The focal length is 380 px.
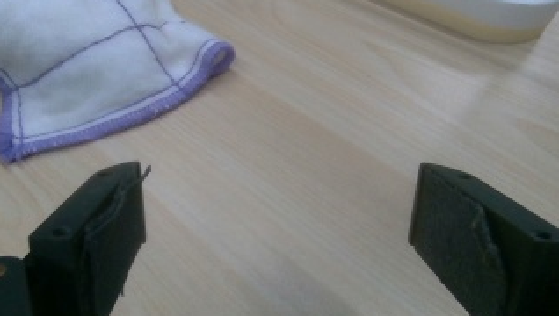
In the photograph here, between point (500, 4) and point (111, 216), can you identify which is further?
point (500, 4)

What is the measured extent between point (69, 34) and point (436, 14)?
0.675 ft

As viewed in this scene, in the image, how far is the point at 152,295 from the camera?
0.13 meters

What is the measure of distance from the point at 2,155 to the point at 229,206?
109 mm

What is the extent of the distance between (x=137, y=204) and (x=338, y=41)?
0.17m

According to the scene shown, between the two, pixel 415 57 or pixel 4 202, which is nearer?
pixel 4 202

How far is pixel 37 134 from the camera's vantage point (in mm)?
171

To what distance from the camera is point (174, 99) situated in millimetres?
189

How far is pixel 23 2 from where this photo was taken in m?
0.17

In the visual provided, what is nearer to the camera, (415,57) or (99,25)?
(99,25)

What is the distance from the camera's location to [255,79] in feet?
0.67

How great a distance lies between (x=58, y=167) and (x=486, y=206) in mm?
164

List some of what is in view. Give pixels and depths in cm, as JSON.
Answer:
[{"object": "cloth", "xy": [58, 44], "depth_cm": 17.3}]

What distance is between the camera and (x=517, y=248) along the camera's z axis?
0.07 metres

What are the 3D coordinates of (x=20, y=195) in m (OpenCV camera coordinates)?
(-0.112, 0.016, 0.154)

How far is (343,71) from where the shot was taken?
21.1 centimetres

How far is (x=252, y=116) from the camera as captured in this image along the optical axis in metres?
0.19

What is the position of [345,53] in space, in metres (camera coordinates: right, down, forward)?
(0.037, -0.059, 0.221)
